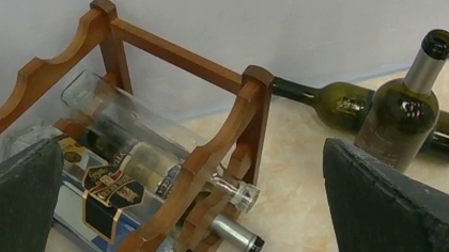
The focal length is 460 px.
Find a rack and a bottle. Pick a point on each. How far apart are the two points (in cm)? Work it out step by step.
Rack: at (105, 31), depth ~ 54.5 cm
Bottle: at (398, 126), depth ~ 52.0 cm
Offset across the image ~ 35.3 cm
Depth offset = 54.5 - 52.0 = 2.5 cm
Distance = sqrt(offset across the image**2 + depth offset**2) = sqrt(35.3**2 + 2.5**2) = 35.4 cm
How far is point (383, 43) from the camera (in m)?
0.766
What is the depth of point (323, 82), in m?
0.806
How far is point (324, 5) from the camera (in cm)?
66.8
